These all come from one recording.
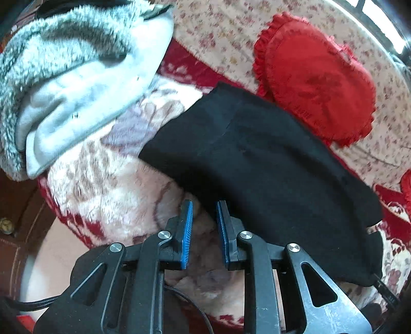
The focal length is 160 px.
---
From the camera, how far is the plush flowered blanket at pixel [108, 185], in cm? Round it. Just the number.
15
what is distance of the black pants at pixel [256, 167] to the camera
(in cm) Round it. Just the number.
17
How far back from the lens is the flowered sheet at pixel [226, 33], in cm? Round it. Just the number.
37
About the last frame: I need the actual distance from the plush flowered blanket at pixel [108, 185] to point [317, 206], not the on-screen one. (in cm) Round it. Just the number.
24
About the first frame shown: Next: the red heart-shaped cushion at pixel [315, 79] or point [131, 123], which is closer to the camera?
point [131, 123]
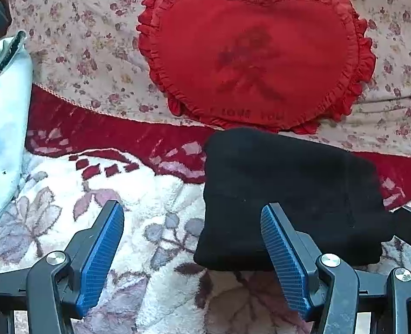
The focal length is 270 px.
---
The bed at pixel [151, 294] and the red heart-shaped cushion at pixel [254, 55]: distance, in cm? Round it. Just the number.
37
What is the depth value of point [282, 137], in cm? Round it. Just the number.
30
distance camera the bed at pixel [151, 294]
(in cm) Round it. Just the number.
24
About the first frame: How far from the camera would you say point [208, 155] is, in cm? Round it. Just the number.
15
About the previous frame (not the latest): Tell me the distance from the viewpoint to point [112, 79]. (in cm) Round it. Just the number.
20
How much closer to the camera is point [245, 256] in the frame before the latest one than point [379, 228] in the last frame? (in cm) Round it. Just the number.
16
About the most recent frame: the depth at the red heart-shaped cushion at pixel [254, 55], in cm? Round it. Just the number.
40
